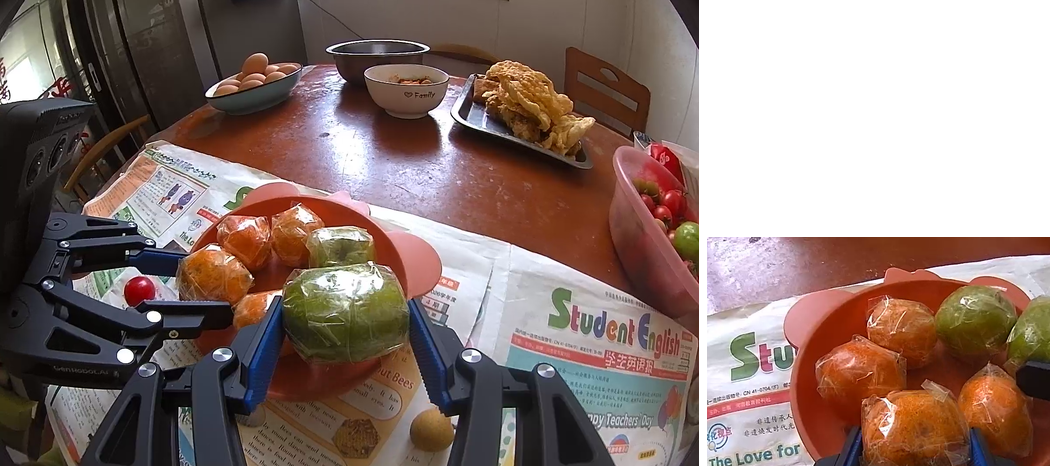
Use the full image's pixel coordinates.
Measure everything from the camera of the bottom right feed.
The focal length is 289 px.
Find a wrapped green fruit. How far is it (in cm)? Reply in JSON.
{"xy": [975, 321], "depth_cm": 13.7}
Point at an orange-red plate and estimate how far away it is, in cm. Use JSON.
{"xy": [816, 330], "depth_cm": 14.3}
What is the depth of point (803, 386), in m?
0.13
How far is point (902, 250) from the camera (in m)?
0.23
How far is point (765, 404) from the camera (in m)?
0.14
